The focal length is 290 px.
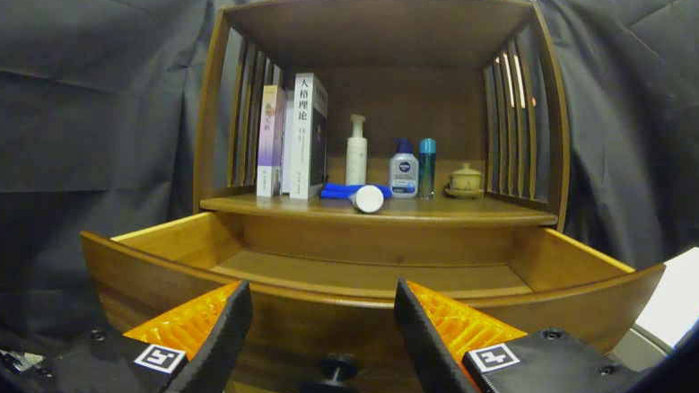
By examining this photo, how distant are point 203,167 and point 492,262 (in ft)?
1.652

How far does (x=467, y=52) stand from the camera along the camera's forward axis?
54.8 cm

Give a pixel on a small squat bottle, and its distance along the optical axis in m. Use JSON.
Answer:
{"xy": [403, 170], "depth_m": 0.593}

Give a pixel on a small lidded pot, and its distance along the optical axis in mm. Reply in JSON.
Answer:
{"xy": [465, 180], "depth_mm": 589}

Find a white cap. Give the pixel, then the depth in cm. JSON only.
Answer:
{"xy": [371, 200], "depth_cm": 38.0}

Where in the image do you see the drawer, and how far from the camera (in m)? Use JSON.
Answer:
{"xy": [366, 326], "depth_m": 0.166}

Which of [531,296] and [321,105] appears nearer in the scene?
[531,296]

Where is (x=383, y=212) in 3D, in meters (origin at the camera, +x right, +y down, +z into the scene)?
(0.048, 0.026, 0.411)

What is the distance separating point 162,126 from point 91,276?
803 millimetres

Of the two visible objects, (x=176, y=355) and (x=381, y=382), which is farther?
(x=381, y=382)

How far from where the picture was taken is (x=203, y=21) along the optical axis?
97.5 cm

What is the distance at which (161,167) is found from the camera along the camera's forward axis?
0.824 m

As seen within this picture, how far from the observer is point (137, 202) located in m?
0.758

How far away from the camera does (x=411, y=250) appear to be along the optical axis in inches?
18.14

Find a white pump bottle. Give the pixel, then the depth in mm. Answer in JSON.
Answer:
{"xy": [356, 151], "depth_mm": 606}

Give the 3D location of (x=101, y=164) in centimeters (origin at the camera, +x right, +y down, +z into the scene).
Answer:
(-74.5, -8.9, 65.0)

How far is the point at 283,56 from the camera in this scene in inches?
23.94

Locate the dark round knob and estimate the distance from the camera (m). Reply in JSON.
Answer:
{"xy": [333, 371], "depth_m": 0.171}

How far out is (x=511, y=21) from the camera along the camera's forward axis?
0.381 meters

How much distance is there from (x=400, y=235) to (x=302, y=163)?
0.225 m

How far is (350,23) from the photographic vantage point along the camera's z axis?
45.7cm

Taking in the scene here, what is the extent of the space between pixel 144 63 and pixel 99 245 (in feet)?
3.062

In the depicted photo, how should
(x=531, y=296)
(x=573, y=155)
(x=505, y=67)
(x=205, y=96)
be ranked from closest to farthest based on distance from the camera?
1. (x=531, y=296)
2. (x=205, y=96)
3. (x=505, y=67)
4. (x=573, y=155)
